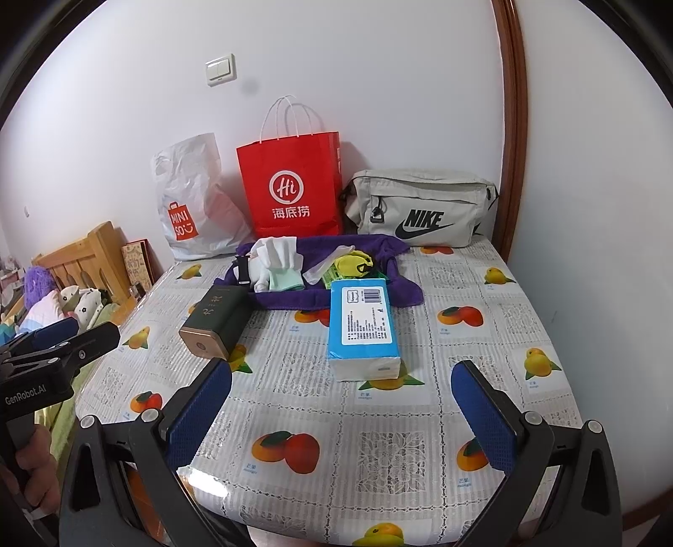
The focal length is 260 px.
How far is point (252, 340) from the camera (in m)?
0.41
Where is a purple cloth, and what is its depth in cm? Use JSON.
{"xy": [405, 293], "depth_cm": 44.7}
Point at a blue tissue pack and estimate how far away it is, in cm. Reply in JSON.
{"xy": [363, 350], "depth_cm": 31.3}
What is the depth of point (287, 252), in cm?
53.1
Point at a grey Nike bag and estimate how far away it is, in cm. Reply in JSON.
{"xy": [421, 208], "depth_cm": 56.1}
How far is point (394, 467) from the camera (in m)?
0.24
